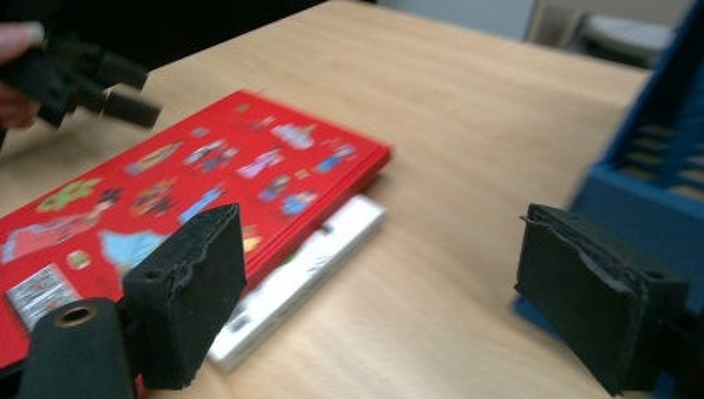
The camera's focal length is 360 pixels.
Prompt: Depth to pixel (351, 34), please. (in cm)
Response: 48.1 centimeters

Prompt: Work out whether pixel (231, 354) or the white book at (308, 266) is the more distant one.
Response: the white book at (308, 266)

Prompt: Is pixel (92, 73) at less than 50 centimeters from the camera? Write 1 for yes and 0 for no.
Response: 1

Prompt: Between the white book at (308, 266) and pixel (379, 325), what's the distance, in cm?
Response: 5.1 centimeters

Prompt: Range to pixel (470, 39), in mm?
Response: 455 millimeters

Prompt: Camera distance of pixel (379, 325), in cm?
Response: 19.6 centimeters

